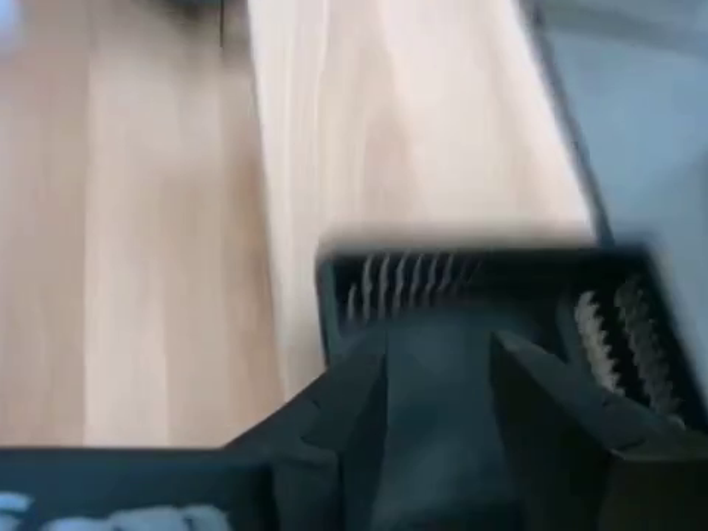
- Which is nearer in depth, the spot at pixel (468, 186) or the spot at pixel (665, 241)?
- The spot at pixel (468, 186)
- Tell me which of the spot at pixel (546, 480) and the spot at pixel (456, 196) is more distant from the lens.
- The spot at pixel (456, 196)
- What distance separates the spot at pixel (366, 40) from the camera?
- 0.286 m
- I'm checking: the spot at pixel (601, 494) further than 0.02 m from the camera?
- Yes
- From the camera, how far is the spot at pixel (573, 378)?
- 0.077 m
